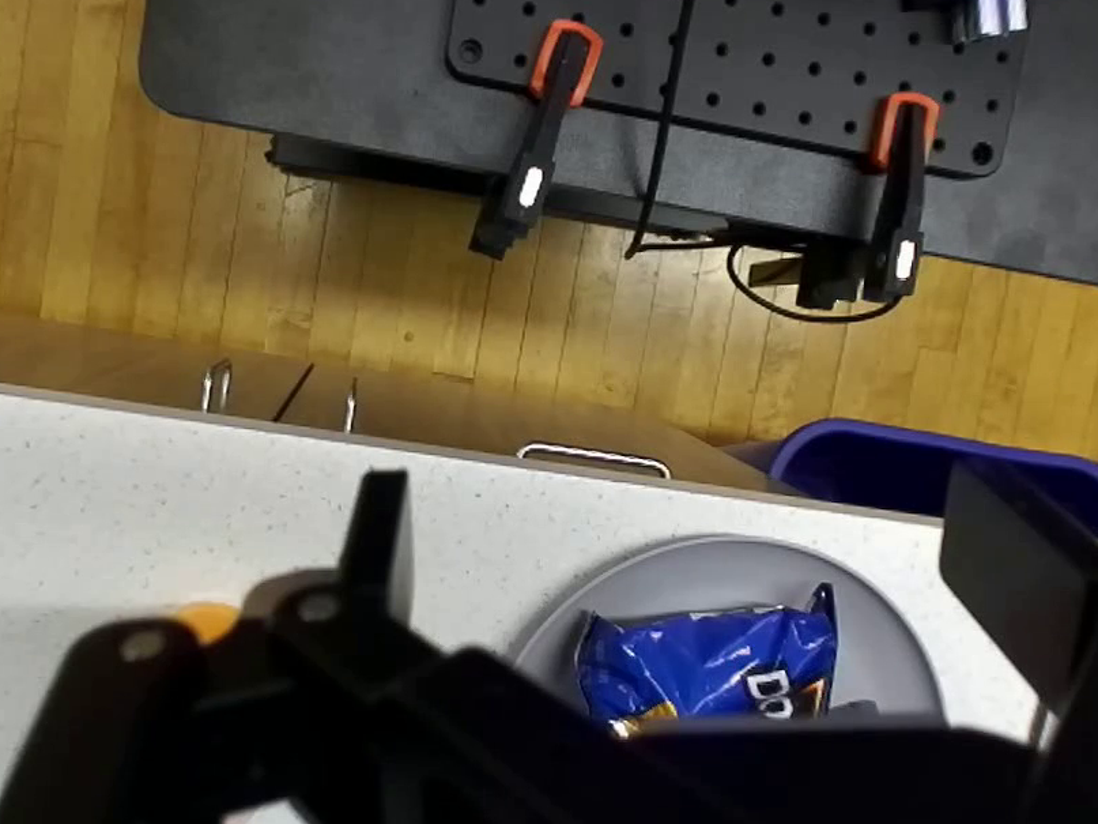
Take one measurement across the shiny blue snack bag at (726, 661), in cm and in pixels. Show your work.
Actual span ≈ 13.5 cm
Endpoints: (579, 681), (835, 647)
Span in pixels = √((835 - 579)² + (681 - 647)²) = 258 px
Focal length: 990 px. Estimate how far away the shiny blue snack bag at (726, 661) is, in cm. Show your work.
Depth = focal length · actual span / span in pixels = 990 · 13.5 / 258 = 51.8 cm
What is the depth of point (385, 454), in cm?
51.7
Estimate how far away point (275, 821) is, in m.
0.533
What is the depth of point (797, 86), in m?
0.519
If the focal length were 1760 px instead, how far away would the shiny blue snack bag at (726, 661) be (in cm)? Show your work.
Depth = focal length · actual span / span in pixels = 1760 · 13.5 / 258 = 92.1 cm
